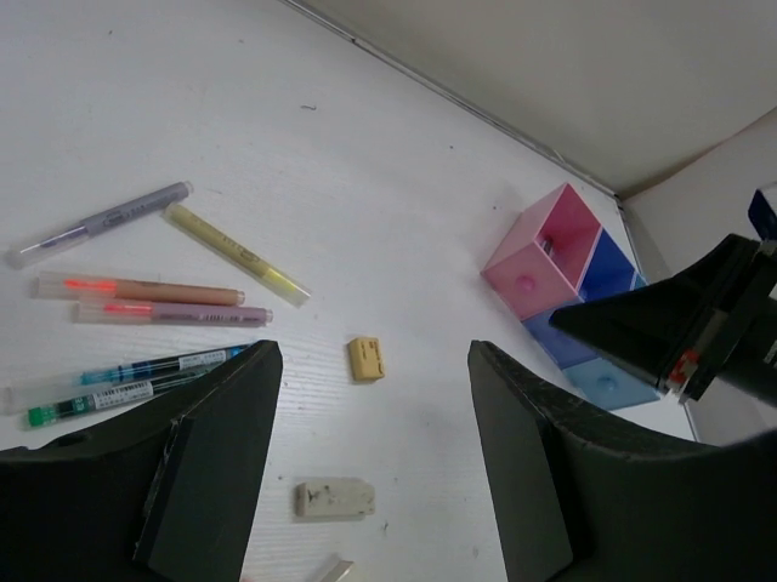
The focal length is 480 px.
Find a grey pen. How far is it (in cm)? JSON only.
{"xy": [26, 254], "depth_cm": 27.0}
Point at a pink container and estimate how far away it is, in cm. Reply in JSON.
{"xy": [536, 269], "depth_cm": 48.9}
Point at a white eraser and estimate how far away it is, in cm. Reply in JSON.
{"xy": [322, 497], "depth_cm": 30.8}
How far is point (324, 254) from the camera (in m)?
0.404
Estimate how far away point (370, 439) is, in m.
0.360
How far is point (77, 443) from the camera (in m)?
0.072
